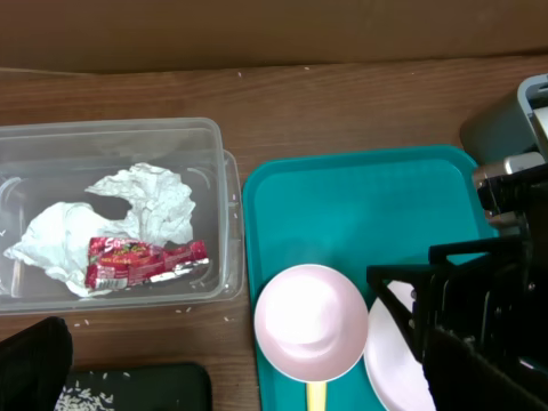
distance from camera to the teal tray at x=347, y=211: 0.466 m.
forward end effector travel left to the red snack wrapper: 0.279 m.
lateral gap from the fingertips to the teal tray: 0.122 m right.
L/R of the red snack wrapper w.r.t. gripper: Left.
